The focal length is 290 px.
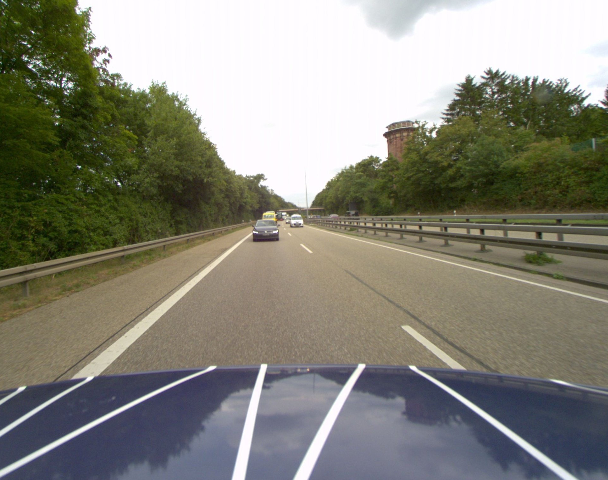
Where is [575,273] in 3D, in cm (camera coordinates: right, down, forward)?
(601, 72, 753)

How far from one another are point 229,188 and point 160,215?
24.6 meters

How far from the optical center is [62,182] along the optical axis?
404 inches

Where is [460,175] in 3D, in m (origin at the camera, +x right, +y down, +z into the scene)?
(20.10, -8.64, 41.00)

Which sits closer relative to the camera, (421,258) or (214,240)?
(421,258)

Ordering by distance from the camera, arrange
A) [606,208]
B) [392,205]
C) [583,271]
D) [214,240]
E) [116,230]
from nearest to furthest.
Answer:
[583,271]
[116,230]
[214,240]
[606,208]
[392,205]

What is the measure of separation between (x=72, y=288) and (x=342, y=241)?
13855 millimetres

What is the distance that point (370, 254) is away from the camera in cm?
1170

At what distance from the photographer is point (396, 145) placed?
77.1 meters

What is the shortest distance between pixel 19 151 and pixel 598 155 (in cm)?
3569

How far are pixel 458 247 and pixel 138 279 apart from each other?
11.5 m

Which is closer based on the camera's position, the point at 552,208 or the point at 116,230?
the point at 116,230

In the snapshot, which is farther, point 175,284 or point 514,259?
point 514,259

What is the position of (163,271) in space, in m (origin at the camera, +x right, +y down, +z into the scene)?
(-4.73, 1.05, 9.17)

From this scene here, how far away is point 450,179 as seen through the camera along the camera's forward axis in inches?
1602

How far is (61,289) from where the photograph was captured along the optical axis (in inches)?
246

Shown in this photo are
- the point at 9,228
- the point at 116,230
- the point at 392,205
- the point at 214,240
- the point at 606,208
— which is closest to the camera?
the point at 9,228

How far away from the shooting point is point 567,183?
26.5 metres

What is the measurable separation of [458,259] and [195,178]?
2133 centimetres

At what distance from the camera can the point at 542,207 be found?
2912 cm

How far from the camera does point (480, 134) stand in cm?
3933

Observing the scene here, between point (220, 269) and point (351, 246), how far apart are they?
23.7ft

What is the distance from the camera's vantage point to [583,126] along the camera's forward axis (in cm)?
4819
